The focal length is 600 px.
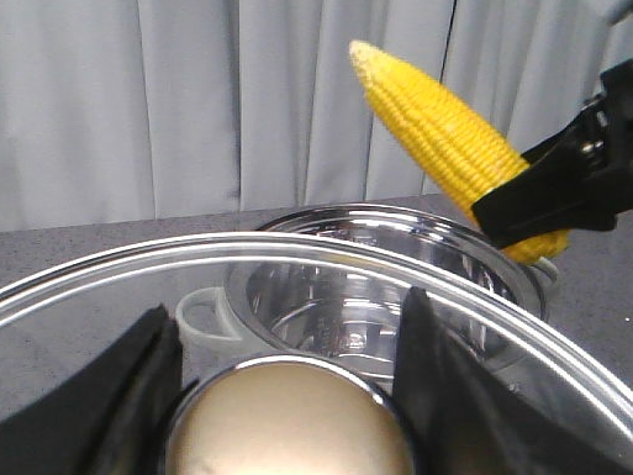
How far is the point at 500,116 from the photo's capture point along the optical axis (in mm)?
908

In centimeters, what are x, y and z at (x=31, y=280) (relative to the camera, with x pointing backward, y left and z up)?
(-19.5, 9.2, -1.4)

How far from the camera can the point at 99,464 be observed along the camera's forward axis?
0.08m

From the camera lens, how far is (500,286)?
1.575 feet

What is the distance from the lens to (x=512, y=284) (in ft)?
1.54

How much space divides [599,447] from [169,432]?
0.445 feet

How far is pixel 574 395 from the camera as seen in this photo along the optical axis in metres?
0.19

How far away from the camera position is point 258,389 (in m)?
0.10

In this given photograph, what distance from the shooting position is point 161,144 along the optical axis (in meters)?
0.75

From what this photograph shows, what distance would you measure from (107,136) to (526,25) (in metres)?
0.58

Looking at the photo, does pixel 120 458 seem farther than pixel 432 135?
No

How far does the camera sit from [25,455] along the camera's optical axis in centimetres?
6.9

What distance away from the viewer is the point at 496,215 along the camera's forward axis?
350 millimetres

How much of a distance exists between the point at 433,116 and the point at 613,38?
2.168ft

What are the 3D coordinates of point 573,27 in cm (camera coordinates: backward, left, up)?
(-86.1, -36.1, 29.6)

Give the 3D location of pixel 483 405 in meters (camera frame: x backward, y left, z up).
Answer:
(-0.086, -0.023, -0.023)

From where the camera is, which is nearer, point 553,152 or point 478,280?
point 553,152

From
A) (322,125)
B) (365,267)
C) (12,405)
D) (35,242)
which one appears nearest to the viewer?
(365,267)

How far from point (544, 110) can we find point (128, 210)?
62.4 centimetres

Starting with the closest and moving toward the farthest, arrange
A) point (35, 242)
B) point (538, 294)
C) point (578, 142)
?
point (578, 142) < point (538, 294) < point (35, 242)

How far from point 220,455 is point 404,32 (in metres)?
0.77

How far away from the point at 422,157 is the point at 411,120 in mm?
25

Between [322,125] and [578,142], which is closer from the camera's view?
[578,142]
